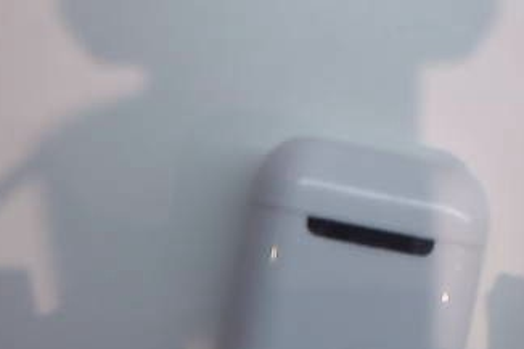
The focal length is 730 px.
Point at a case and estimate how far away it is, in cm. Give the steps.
Position in the image: (356, 296)
Opposite edges: (231, 280), (470, 322)
Size in the image = √((470 − 231)² + (322 − 280)²) = 243 px
Physical size ≈ 4.3 cm
Distance from the camera = focal length × physical size ÷ size in the image = 730 × 4.3 ÷ 243 = 12.9 cm
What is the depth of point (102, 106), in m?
0.144
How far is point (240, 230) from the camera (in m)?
0.144
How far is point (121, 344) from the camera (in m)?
0.143
